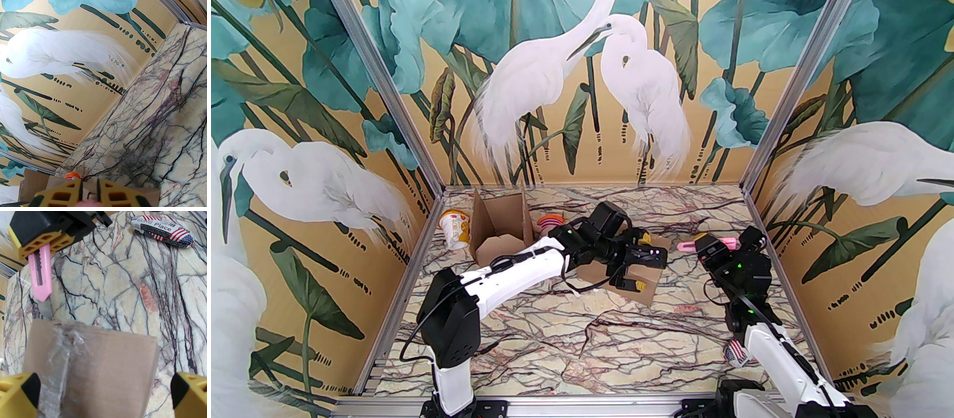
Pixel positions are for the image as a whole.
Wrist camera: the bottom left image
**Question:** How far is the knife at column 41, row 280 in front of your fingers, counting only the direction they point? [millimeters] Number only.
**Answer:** 88

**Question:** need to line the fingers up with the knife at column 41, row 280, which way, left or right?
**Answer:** left

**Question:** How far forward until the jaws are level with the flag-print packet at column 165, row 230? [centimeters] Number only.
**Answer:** 25.9

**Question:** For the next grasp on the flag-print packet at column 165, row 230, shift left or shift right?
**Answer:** right

